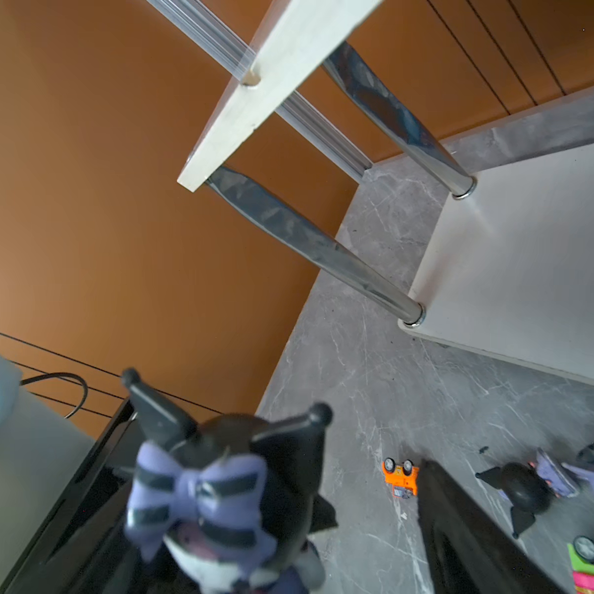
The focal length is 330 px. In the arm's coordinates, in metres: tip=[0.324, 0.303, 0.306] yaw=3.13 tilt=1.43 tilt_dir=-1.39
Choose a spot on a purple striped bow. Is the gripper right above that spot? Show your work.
Purple striped bow: pixel (212, 496)
Where the gripper would land: (285, 477)
Error right in the image ≈ 0.012 m, ignoring height (the point only appears left of the landing spot because of the viewpoint)
Error up in the image ≈ -0.014 m
Image right, in the arm's axes = (cos(yaw), sin(yaw)) = (cos(3.13), sin(3.13)) = (-1.000, 0.012)
Image up, in the arm's axes = (-sin(yaw), cos(yaw)) = (-0.012, -1.000)
Move = error right × image right + error up × image up = 0.012 × (-1.000, 0.012) + (-0.014) × (-0.012, -1.000) = (-0.012, 0.014) m
New position = tip + move = (0.324, 0.303) + (-0.012, 0.014) = (0.312, 0.317) m
Distance to move = √((-0.012)² + 0.014²) = 0.018 m
Lined up (within 0.02 m)? 0.018 < 0.02, so yes
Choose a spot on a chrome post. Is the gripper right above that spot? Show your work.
Chrome post: pixel (245, 194)
Where the gripper would land: (285, 477)
Error right in the image ≈ -0.043 m
Error up in the image ≈ 0.224 m
Image right, in the arm's axes = (cos(yaw), sin(yaw)) = (cos(3.13), sin(3.13)) = (-1.000, 0.012)
Image up, in the arm's axes = (-sin(yaw), cos(yaw)) = (-0.012, -1.000)
Move = error right × image right + error up × image up = -0.043 × (-1.000, 0.012) + 0.224 × (-0.012, -1.000) = (0.040, -0.225) m
New position = tip + move = (0.324, 0.303) + (0.040, -0.225) = (0.364, 0.078) m
Distance to move = √(0.040² + (-0.225)²) = 0.229 m
Lined up (within 0.02 m)? 0.229 ≥ 0.02, so no
